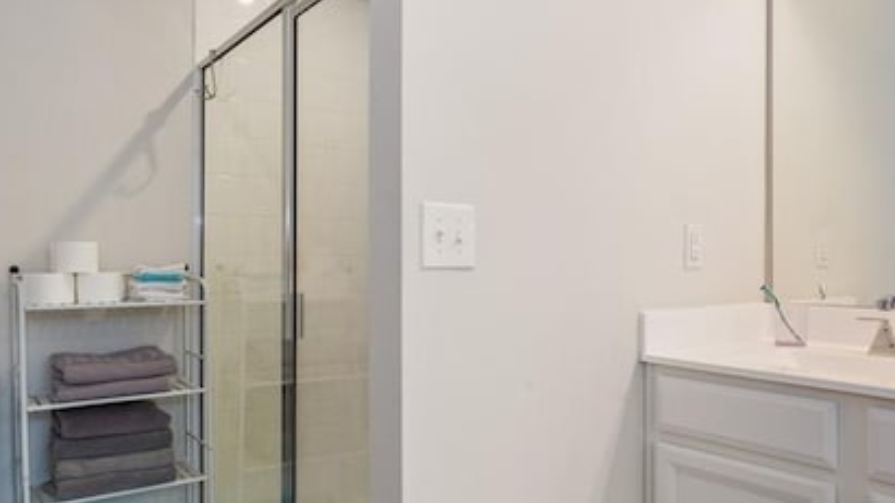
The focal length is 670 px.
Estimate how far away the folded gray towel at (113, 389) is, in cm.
219.5
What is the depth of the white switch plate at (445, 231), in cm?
122.1
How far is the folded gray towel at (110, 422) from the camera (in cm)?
223.0
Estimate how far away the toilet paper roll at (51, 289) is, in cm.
212.3
